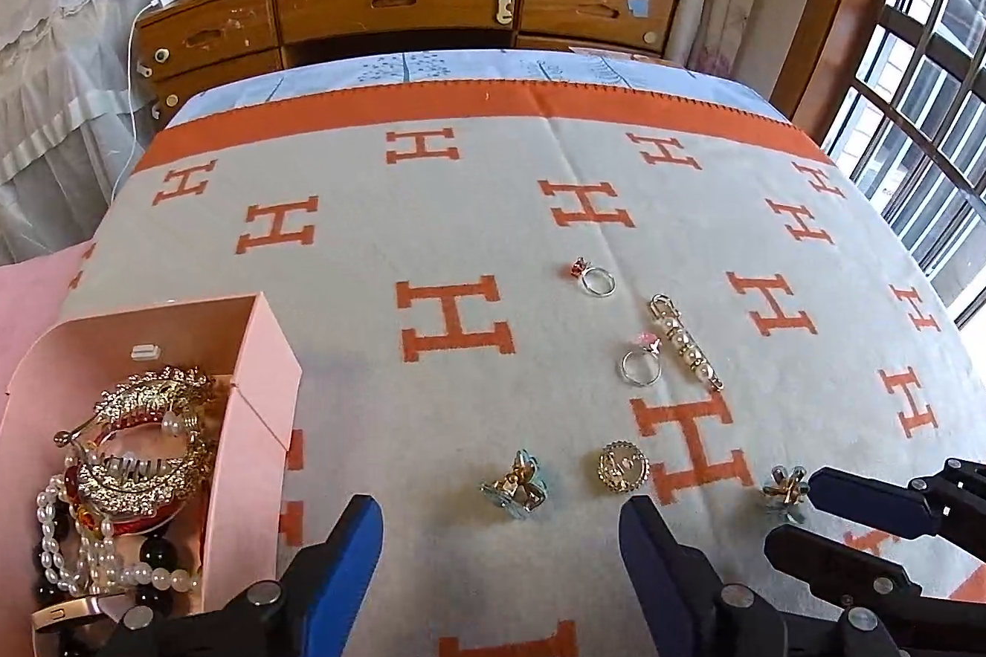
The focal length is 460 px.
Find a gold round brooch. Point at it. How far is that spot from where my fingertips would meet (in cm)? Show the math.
Where the fingertips would meet: at (494, 508), depth: about 13.1 cm
Gold round brooch: at (623, 469), depth: about 16.1 cm
Ahead = object depth - fingertip depth = 16.1 - 13.1 = 3.0 cm
Right of the fingertips: about 4.7 cm
Down from the fingertips: about -0.6 cm
Straight-line distance = sqrt(ahead^2 + right^2 + down^2) = sqrt(3.0^2 + 4.7^2 + (-0.6)^2) = 5.6 cm
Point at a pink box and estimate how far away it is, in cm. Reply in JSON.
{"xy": [253, 406], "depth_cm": 12.9}
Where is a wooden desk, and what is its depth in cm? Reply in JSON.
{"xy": [409, 12], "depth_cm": 67.2}
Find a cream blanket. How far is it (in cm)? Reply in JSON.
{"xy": [424, 242], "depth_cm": 21.7}
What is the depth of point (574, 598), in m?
0.14
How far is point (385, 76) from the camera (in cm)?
33.3
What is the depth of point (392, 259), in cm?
21.0
